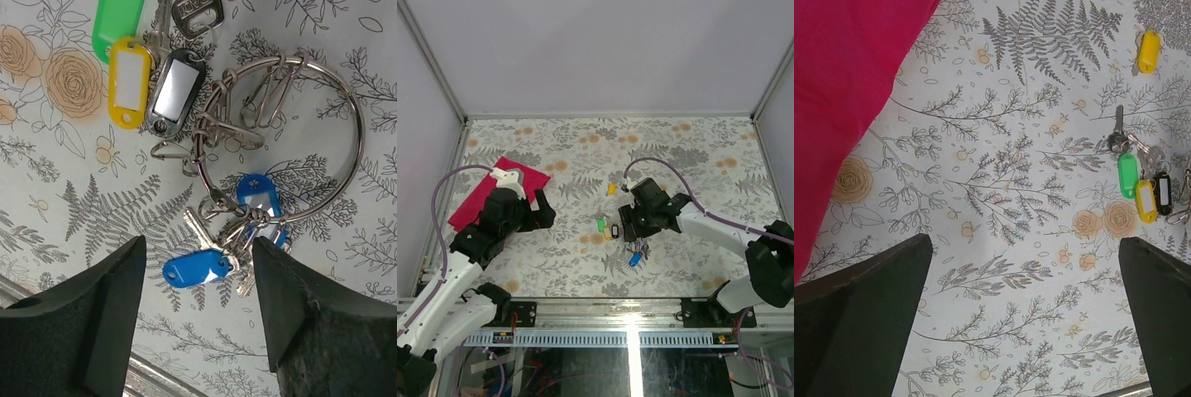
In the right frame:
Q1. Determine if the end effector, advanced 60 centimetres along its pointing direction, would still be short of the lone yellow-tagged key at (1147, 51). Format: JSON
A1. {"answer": false}

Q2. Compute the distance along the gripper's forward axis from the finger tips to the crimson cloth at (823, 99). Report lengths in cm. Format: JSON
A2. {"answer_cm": 13.1}

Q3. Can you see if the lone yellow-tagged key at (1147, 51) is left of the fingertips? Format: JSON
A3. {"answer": false}

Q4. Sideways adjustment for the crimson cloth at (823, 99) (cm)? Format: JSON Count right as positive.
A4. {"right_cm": -15.2}

